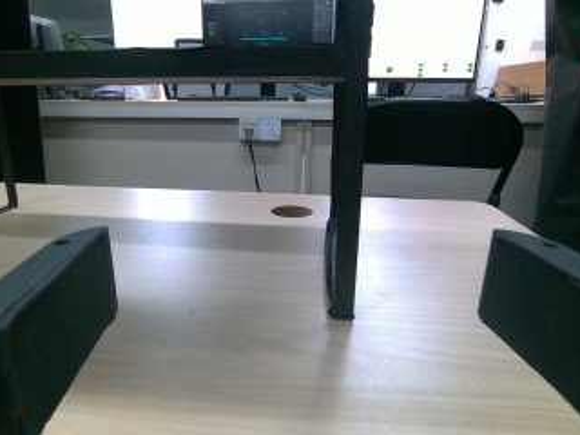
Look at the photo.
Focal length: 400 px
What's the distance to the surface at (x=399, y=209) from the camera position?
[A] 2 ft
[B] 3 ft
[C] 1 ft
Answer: [A]
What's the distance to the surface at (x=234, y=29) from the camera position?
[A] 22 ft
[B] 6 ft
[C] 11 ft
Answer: [B]
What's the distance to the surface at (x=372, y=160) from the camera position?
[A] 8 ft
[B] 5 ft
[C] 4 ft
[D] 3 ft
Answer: [C]
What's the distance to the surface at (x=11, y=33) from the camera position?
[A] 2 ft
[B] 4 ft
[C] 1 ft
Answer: [B]
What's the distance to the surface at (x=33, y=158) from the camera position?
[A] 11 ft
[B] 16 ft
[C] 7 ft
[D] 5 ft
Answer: [D]
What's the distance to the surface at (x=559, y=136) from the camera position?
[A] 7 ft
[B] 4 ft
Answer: [B]
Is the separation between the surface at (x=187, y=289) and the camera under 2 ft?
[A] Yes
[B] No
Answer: [A]
